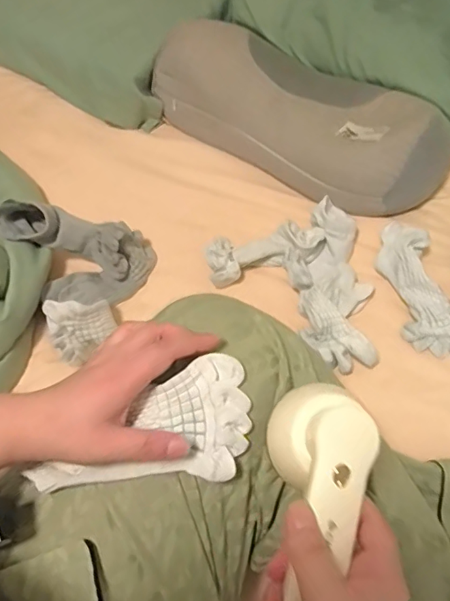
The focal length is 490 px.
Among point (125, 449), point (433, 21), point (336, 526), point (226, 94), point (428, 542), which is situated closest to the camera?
point (336, 526)

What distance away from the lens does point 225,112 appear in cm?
77.5

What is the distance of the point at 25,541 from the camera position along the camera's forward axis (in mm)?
370

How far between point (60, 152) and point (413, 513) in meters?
0.766

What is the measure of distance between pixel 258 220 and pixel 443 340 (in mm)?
305

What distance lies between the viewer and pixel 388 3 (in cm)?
65.5

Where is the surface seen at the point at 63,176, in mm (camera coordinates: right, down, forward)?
(-273, -210, 842)

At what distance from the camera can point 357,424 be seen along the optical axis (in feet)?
1.050

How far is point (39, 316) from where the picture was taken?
2.089 feet

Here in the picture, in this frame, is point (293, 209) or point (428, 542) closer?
point (428, 542)

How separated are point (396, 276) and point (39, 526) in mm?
462

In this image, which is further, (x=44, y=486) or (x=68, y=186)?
(x=68, y=186)

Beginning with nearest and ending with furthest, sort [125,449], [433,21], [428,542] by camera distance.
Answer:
[125,449], [428,542], [433,21]

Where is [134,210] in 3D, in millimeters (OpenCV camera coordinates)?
(-141, -140, 775)

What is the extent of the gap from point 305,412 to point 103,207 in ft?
1.819

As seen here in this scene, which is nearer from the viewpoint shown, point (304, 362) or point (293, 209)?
point (304, 362)

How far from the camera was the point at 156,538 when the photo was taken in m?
0.368

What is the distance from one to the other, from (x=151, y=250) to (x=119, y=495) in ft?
1.349

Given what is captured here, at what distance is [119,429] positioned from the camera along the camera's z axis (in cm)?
35.1

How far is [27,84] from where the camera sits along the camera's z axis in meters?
0.953

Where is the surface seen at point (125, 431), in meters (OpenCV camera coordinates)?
(-0.070, 0.092, 0.351)

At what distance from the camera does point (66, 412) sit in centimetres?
35.1

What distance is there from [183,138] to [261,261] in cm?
29.8
